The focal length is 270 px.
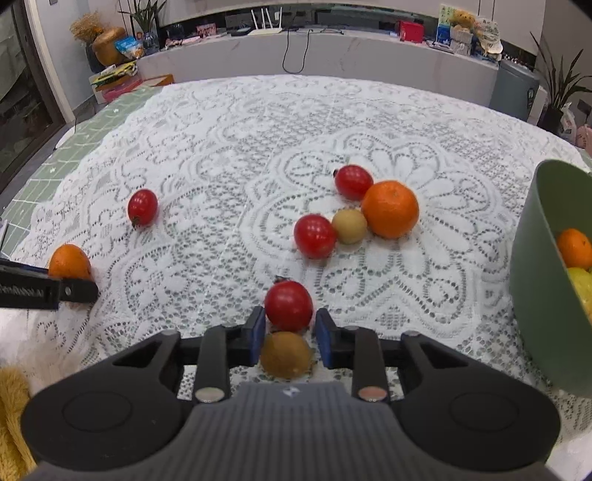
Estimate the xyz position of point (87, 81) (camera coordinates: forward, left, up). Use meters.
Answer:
(1.713, 1.920, 1.584)

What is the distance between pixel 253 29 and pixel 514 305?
6.439 ft

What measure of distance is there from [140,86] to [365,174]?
6.855 ft

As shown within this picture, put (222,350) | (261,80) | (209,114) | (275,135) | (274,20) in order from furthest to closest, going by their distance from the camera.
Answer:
1. (274,20)
2. (261,80)
3. (209,114)
4. (275,135)
5. (222,350)

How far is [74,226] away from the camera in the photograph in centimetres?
24.7

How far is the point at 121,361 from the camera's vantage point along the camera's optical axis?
65 millimetres

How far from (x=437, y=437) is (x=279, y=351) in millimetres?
107

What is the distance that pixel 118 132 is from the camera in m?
0.381

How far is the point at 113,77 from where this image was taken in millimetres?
1402

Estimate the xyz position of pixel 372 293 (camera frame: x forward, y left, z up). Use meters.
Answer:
(0.180, -0.054, -0.030)

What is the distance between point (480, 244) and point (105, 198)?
15.28 inches

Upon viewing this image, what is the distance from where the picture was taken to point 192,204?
245mm

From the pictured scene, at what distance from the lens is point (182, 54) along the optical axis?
1.425 metres

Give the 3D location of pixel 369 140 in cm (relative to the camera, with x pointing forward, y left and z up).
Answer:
(29.1, -8.8, 12.4)

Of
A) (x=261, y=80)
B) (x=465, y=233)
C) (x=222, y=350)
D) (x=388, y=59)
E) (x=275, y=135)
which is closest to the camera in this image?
(x=222, y=350)

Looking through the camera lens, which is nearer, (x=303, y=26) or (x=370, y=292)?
(x=370, y=292)

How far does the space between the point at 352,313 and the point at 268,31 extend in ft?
5.785

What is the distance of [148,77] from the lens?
5.222ft

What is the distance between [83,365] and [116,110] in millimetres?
544

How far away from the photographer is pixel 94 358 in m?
0.158

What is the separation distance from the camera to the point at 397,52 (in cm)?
116.9

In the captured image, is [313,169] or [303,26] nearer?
[313,169]

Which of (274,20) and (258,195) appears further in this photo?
(274,20)
